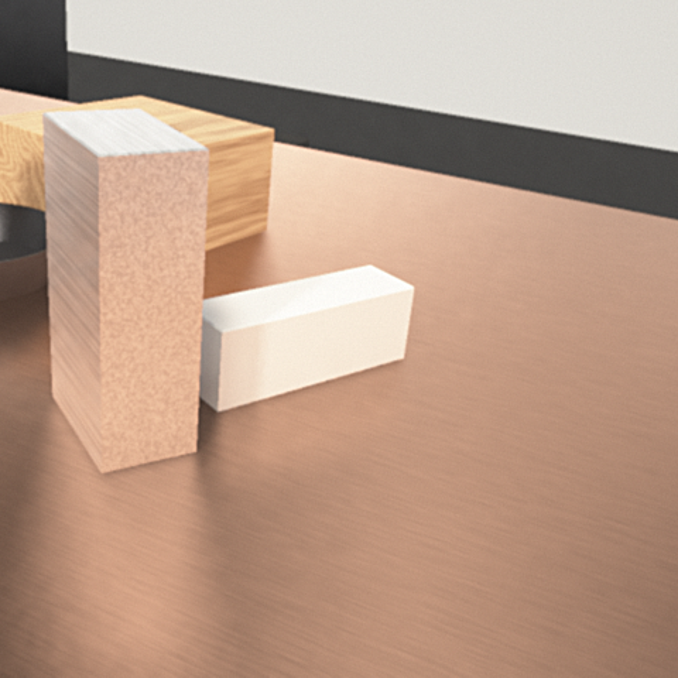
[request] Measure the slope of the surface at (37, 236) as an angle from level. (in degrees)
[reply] ~72°
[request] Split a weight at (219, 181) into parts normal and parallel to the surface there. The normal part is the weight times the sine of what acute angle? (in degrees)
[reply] ~0°
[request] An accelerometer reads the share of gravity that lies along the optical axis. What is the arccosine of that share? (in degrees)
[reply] ~65°
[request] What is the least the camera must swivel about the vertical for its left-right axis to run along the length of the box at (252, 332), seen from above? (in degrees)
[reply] ~40°
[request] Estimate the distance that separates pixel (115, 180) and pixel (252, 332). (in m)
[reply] ~0.12 m
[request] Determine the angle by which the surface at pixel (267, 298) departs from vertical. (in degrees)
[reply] ~90°
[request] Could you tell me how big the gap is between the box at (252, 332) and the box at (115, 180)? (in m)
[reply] ~0.02 m
